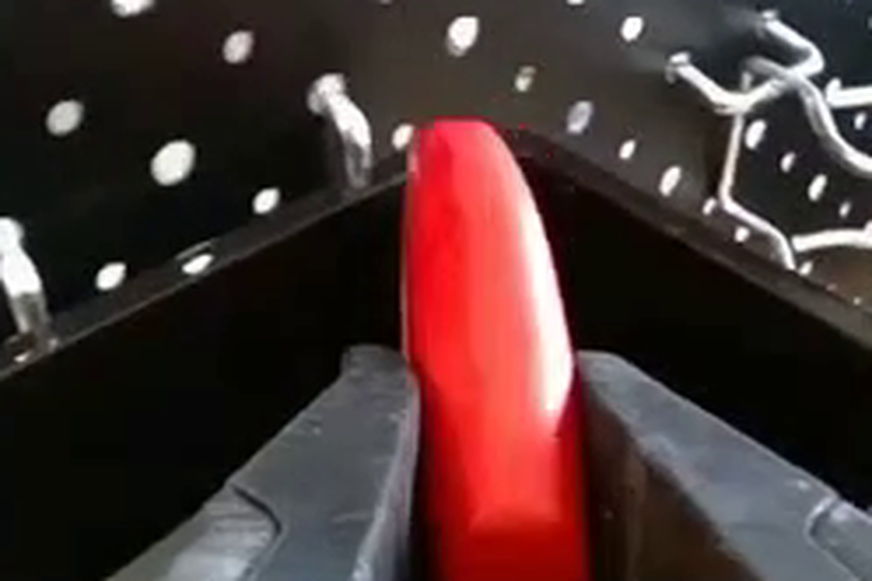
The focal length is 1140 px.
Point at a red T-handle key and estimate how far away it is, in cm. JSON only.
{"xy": [485, 320], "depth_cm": 10.0}
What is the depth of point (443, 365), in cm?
9.8
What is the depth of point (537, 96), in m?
0.20
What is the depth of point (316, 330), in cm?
16.5
